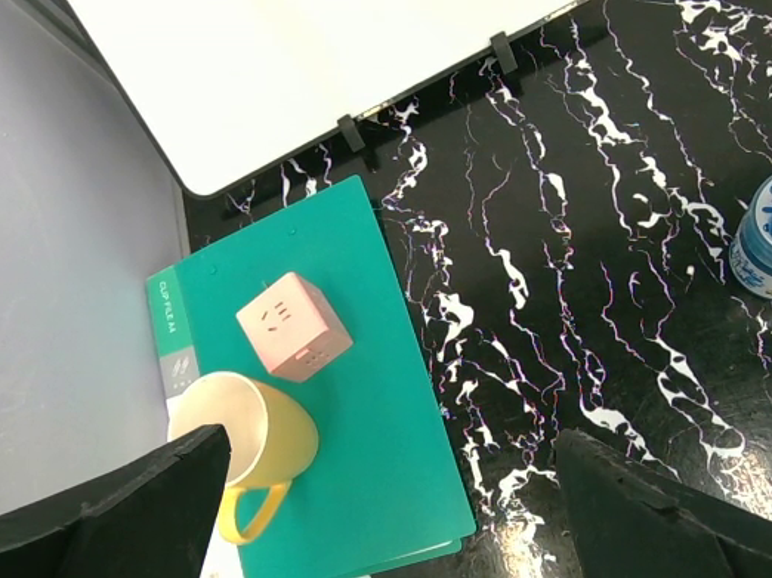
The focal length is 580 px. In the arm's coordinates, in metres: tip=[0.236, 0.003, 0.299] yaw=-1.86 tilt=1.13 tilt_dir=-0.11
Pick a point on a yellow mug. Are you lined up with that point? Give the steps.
Yellow mug: pixel (272, 435)
Spot straight below the gripper: (532, 476)
Error right in the image ≈ -0.162 m
Error up in the image ≈ 0.024 m
Image right, in the arm's axes = (cos(yaw), sin(yaw)) = (cos(-1.86), sin(-1.86)) = (-0.285, -0.958)
Image up, in the arm's axes = (-sin(yaw), cos(yaw)) = (0.958, -0.285)
Move = error right · image right + error up · image up = -0.162 · (-0.285, -0.958) + 0.024 · (0.958, -0.285) = (0.069, 0.148) m
Target = tip + move = (0.236, 0.003) + (0.069, 0.148) = (0.305, 0.151) m
Distance to move = √(0.069² + 0.148²) = 0.163 m
Lined up (within 0.02 m)? 0.163 ≥ 0.02, so no
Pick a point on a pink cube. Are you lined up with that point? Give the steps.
Pink cube: pixel (289, 323)
Spot straight below the gripper: (532, 476)
Error right in the image ≈ -0.172 m
Error up in the image ≈ 0.113 m
Image right, in the arm's axes = (cos(yaw), sin(yaw)) = (cos(-1.86), sin(-1.86)) = (-0.285, -0.958)
Image up, in the arm's axes = (-sin(yaw), cos(yaw)) = (0.958, -0.285)
Move = error right · image right + error up · image up = -0.172 · (-0.285, -0.958) + 0.113 · (0.958, -0.285) = (0.157, 0.133) m
Target = tip + move = (0.236, 0.003) + (0.157, 0.133) = (0.393, 0.136) m
Distance to move = √(0.157² + 0.133²) = 0.206 m
Lined up (within 0.02 m)? 0.206 ≥ 0.02, so no
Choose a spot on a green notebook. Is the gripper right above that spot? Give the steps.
Green notebook: pixel (377, 504)
Spot straight below the gripper: (532, 476)
Error right in the image ≈ -0.120 m
Error up in the image ≈ -0.022 m
Image right, in the arm's axes = (cos(yaw), sin(yaw)) = (cos(-1.86), sin(-1.86)) = (-0.285, -0.958)
Image up, in the arm's axes = (-sin(yaw), cos(yaw)) = (0.958, -0.285)
Move = error right · image right + error up · image up = -0.120 · (-0.285, -0.958) + (-0.022) · (0.958, -0.285) = (0.013, 0.121) m
Target = tip + move = (0.236, 0.003) + (0.013, 0.121) = (0.249, 0.124) m
Distance to move = √(0.013² + 0.121²) = 0.122 m
Lined up (within 0.02 m)? 0.122 ≥ 0.02, so no
